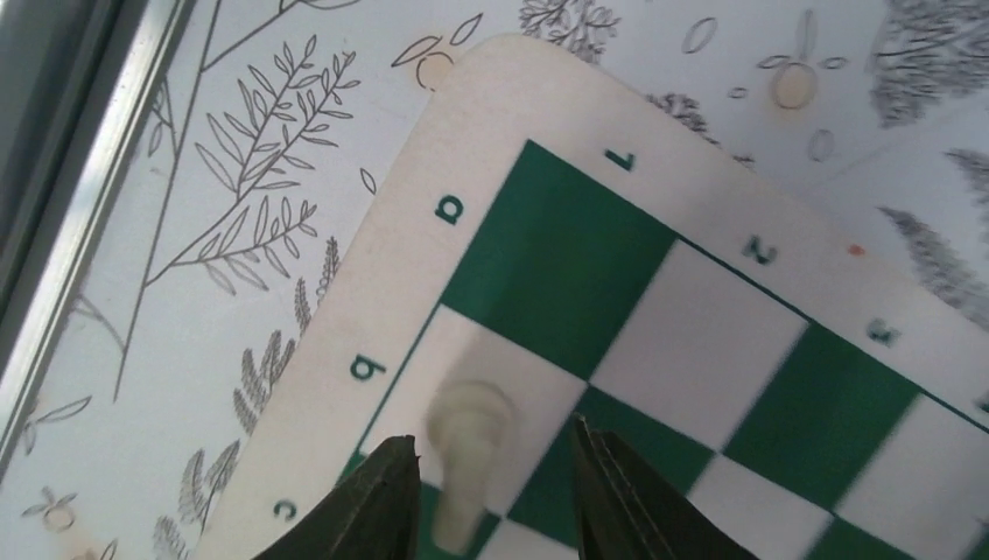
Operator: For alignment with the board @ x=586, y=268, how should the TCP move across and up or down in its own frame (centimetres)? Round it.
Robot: 2 centimetres right and 3 centimetres up should do it.
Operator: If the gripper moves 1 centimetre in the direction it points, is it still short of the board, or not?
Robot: Yes
